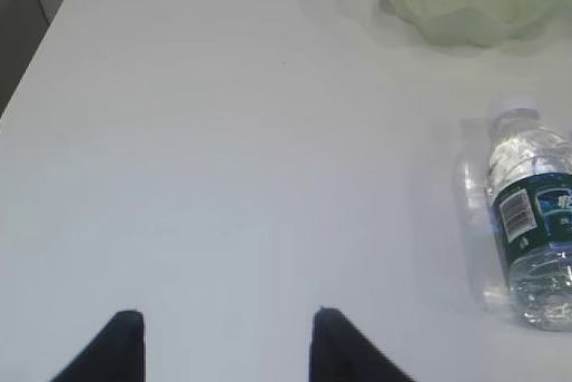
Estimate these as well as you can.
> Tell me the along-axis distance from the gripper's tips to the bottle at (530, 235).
approx. 21 centimeters
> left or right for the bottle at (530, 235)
right
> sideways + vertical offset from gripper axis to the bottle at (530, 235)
right: 19 centimeters; down: 6 centimeters
